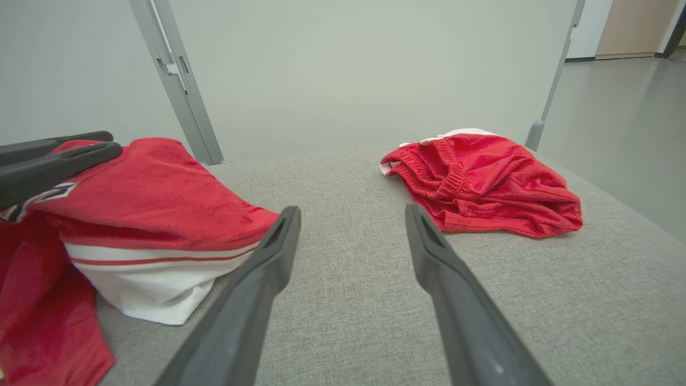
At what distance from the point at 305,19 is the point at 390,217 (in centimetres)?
52.6

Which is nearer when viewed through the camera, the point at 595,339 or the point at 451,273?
the point at 451,273

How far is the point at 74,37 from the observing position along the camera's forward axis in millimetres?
527

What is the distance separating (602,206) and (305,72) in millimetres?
600

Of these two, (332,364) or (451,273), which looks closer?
(451,273)

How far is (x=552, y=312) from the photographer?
18.3cm

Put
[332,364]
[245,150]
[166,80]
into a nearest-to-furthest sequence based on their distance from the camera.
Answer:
[332,364], [166,80], [245,150]

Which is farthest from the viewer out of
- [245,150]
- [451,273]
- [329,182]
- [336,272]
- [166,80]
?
[245,150]

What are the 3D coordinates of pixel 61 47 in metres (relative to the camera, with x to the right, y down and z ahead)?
(-0.609, -0.314, 0.532)

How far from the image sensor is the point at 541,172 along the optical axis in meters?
0.245

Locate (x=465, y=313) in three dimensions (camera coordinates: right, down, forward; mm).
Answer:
(30, 30, 64)

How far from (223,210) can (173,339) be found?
96 mm

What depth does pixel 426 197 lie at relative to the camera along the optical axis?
0.274 metres

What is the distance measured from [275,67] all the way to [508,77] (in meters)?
0.618

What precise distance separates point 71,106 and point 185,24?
1.144 feet

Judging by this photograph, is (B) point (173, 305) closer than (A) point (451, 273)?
No

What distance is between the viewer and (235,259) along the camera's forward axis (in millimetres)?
211

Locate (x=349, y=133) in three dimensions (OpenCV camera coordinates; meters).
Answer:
(0.018, -0.164, 0.735)

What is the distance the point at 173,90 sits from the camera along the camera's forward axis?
0.617 m

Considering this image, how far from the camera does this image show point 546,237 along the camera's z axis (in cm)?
23.9

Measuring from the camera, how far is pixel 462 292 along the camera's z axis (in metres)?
0.069

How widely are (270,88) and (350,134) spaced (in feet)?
0.776

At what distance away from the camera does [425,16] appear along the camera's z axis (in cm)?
60.5
